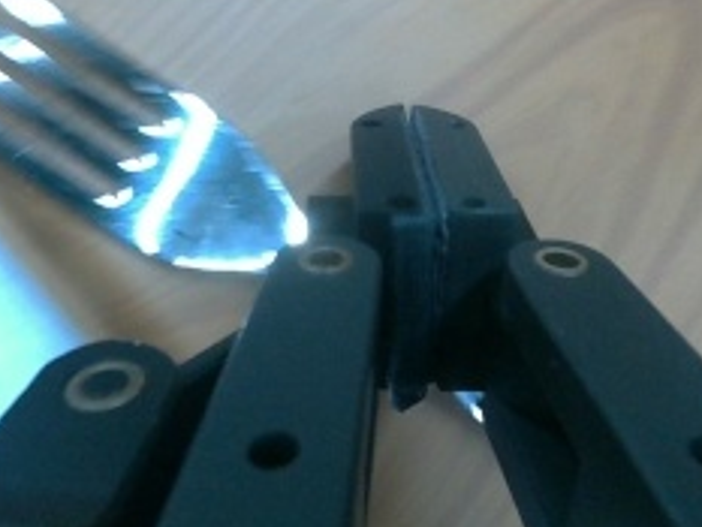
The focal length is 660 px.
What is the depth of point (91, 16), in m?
0.10
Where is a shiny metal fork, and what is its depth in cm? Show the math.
Pixel: (125, 143)
Edges: (22, 170), (103, 47)
Apparent size = sqrt((103 - 22)^2 + (170 - 47)^2) = 147 px
Physical size ≈ 2.2 cm
Depth = focal length * physical size / apparent size = 660 * 2.2 / 147 = 9.9 cm
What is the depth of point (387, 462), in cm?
10.6
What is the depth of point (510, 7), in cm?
11.4
